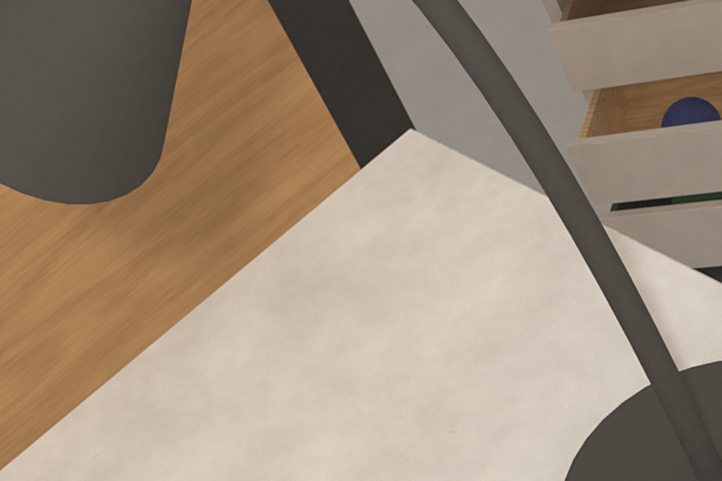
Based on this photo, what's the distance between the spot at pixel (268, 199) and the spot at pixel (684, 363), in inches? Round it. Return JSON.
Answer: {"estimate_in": 17}
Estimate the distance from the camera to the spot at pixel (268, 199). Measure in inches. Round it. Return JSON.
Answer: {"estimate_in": 47}
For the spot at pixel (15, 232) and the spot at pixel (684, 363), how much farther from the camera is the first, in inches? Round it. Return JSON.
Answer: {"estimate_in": 11}
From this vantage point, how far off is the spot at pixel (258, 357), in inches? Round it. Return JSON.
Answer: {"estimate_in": 37}
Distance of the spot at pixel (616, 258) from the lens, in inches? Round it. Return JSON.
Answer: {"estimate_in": 26}
